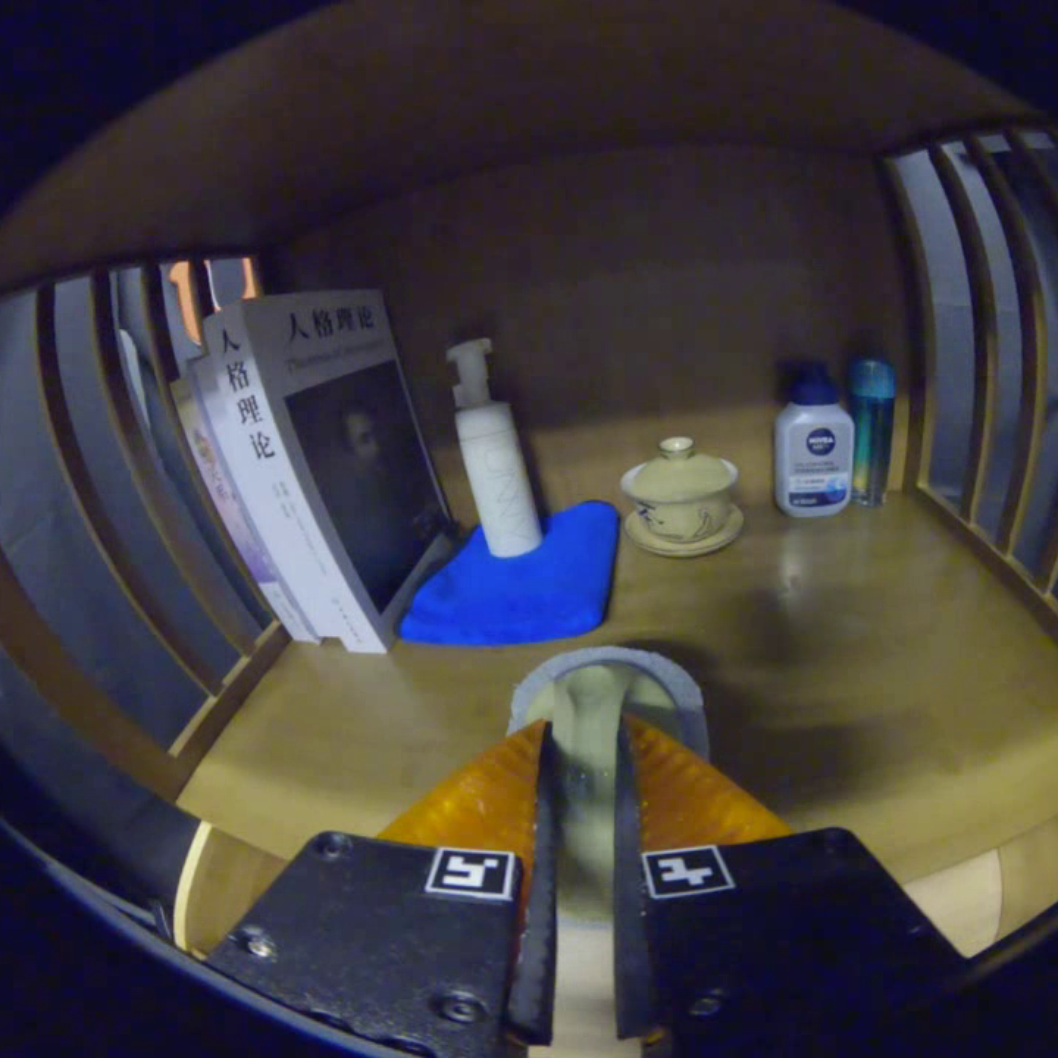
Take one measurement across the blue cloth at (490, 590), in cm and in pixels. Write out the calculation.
Real span ≈ 14.3 cm
Opposite edges: (409, 610), (614, 561)
Span in the image = √((614 - 409)² + (610 - 561)²) = 211 px
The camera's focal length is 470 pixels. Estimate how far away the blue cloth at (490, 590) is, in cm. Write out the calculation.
Distance = focal length · real span / span in the image = 470 · 14.3 / 211 = 31.9 cm
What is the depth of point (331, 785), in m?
0.186
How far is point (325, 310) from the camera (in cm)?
24.2
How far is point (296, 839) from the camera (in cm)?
14.9
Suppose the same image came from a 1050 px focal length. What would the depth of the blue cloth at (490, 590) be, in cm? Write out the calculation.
Distance = focal length · real span / span in the image = 1050 · 14.3 / 211 = 71.2 cm
